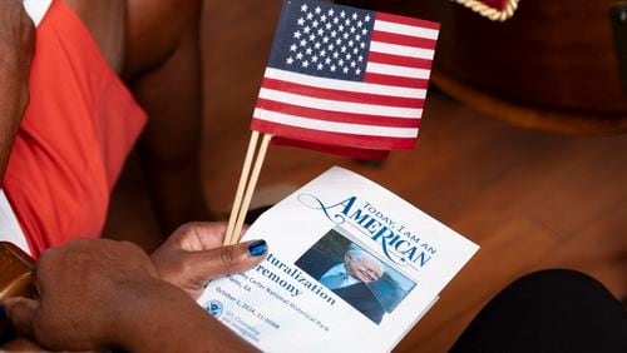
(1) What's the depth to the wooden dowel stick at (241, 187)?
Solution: about 1.107 meters
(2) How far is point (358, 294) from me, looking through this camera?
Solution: about 1.099 meters
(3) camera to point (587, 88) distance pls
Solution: about 1.324 meters
